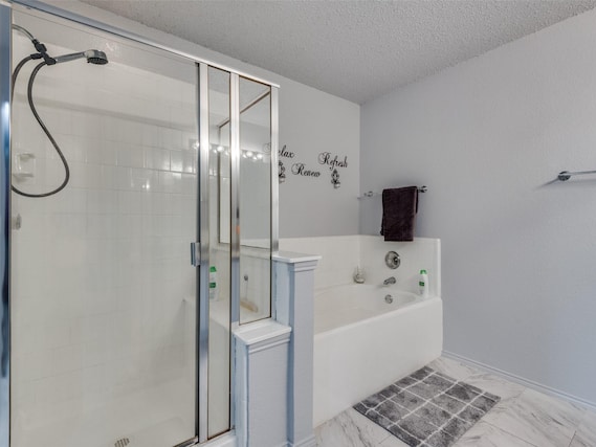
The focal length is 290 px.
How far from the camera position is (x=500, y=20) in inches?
67.2

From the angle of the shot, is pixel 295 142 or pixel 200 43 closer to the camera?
pixel 200 43

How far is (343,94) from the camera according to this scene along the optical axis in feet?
8.98

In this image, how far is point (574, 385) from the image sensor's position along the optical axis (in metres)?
1.66

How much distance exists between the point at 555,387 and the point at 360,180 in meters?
2.13

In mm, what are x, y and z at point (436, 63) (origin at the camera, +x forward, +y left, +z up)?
(2183, -1057, 1224)

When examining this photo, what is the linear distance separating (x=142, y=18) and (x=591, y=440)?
3353 mm

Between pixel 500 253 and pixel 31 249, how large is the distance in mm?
2794

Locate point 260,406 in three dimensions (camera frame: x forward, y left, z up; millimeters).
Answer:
(1242, 160, -782)

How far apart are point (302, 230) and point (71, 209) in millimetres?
1594

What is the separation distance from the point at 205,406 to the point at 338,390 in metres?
0.74

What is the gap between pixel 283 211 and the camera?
2456 millimetres

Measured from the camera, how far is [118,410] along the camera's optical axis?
65.6 inches

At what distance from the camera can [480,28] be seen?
179 cm

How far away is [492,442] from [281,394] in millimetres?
1092

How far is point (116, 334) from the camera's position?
1.78 metres

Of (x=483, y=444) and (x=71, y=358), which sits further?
(x=71, y=358)

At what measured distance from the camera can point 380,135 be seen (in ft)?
9.03

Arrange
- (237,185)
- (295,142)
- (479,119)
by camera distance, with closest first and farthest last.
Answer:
(237,185), (479,119), (295,142)

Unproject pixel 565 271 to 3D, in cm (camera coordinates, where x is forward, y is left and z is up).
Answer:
(170, -161, -29)

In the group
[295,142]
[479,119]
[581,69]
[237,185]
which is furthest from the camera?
[295,142]

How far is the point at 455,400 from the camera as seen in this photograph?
1728 mm

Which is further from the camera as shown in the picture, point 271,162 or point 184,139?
point 184,139
